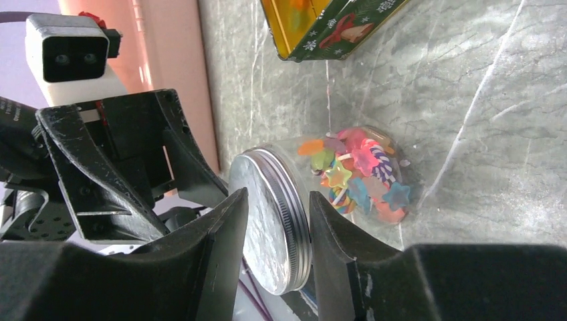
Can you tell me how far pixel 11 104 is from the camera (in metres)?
0.24

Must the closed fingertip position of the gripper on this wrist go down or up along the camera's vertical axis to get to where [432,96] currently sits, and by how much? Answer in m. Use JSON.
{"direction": "up", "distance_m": 0.057}

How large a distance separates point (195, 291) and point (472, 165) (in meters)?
0.16

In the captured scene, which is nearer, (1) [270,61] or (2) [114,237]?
(2) [114,237]

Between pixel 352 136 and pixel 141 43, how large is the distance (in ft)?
1.45

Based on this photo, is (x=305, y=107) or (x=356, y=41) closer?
(x=356, y=41)

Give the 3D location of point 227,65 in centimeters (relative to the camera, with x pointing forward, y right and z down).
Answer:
(47.2, -10.0, -15.3)

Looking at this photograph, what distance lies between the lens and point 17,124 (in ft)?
0.78

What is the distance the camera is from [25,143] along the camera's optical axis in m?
0.24

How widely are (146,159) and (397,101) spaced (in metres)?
0.21

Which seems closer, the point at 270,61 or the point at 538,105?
the point at 538,105

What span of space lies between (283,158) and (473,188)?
0.11 m

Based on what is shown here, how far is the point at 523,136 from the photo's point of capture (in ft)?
0.46

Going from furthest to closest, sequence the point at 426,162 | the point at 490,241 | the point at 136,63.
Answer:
the point at 136,63 > the point at 426,162 > the point at 490,241

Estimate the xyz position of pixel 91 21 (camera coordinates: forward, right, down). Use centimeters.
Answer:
(21.3, -14.7, -10.3)

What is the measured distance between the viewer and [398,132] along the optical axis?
0.21 m

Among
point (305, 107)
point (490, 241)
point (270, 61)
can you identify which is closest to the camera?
point (490, 241)

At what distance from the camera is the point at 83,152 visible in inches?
7.52

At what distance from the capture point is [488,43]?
146 millimetres

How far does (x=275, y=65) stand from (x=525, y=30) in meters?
0.25

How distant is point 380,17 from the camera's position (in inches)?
7.49

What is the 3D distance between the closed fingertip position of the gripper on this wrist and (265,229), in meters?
0.02

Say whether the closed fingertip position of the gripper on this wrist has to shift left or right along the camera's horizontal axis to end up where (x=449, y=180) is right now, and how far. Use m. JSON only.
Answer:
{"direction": "right", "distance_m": 0.105}

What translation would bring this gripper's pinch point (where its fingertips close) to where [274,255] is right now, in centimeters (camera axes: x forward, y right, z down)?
(0.1, -0.2, 3.2)

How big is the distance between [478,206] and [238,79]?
1.208 feet

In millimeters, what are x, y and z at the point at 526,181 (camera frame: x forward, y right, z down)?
(143, 119, 11)

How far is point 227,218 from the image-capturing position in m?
0.10
